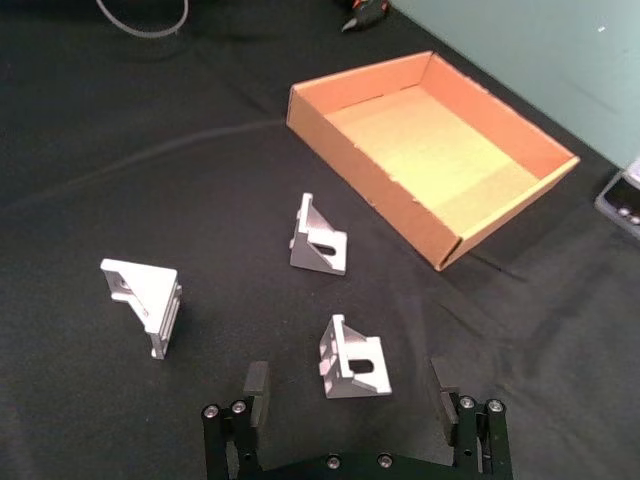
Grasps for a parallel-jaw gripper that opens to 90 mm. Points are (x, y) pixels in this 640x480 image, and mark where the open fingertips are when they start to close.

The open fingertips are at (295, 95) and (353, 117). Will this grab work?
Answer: Yes

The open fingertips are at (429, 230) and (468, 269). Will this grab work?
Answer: No

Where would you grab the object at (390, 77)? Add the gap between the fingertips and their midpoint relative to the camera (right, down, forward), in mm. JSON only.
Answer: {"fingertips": [[493, 195], [534, 229]], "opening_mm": 46, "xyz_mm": [174, -25, 351]}

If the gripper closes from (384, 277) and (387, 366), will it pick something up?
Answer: No

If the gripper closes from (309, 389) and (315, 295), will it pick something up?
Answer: No

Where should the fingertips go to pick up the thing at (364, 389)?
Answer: [[338, 303], [367, 440]]

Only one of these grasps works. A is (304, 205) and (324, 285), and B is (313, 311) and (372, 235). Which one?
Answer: A

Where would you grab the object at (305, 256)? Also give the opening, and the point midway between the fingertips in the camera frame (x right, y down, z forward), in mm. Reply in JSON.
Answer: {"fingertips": [[309, 287], [313, 202]], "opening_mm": 76, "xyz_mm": [-6, 1, 281]}

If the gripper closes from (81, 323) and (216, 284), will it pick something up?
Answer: Yes

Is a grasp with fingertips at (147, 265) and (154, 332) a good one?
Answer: No

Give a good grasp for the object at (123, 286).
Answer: [[115, 325], [201, 295]]

